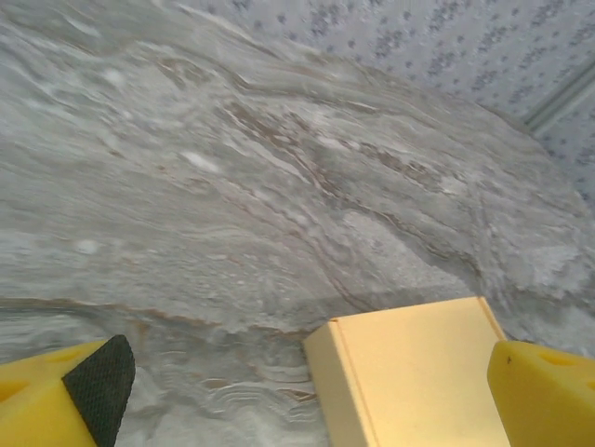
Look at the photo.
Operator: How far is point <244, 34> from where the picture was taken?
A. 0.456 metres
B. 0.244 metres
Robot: A. 0.456 metres
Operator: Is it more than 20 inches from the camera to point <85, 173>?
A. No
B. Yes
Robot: A. No
